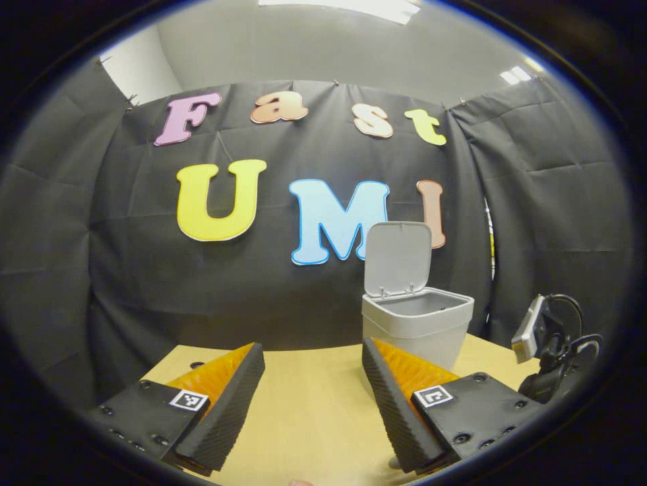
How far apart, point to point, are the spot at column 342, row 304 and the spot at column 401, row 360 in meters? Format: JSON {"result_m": 0.696}
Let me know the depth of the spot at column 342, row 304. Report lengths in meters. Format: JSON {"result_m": 0.774}
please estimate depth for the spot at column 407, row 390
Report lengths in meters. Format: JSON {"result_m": 0.070}
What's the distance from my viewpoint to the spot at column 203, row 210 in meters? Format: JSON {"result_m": 0.660}
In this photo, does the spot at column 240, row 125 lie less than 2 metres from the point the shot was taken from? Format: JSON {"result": true}
